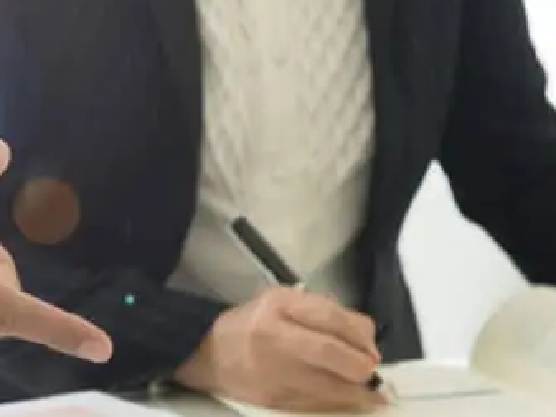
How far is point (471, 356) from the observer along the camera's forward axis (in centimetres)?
108

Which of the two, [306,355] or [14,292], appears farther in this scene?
[306,355]

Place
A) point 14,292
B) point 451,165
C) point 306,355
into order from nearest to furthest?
1. point 14,292
2. point 306,355
3. point 451,165

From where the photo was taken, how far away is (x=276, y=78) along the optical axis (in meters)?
1.19

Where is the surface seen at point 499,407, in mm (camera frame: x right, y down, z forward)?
(121, 109, 938)

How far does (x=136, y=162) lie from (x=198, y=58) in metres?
0.08

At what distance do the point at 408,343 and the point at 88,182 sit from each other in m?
0.31

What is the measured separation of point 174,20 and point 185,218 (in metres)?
0.13

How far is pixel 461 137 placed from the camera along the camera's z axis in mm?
1319

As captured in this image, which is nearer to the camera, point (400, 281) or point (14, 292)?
point (14, 292)

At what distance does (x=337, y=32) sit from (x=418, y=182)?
13cm

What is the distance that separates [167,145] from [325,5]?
0.58 ft

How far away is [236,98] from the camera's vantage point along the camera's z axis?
1175 mm

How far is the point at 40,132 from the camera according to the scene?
1131mm

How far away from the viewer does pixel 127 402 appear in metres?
0.88

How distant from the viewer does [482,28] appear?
4.28 feet

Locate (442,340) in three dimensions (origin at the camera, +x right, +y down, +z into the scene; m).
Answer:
(0.19, 0.15, 1.98)

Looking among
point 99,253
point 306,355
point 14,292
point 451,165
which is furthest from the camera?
point 451,165

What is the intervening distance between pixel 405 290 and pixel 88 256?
0.31m

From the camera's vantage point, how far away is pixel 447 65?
125 cm

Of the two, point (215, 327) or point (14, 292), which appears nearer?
point (14, 292)

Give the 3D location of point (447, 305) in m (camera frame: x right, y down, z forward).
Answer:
(0.20, 0.11, 1.97)

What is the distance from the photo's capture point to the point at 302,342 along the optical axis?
92 centimetres
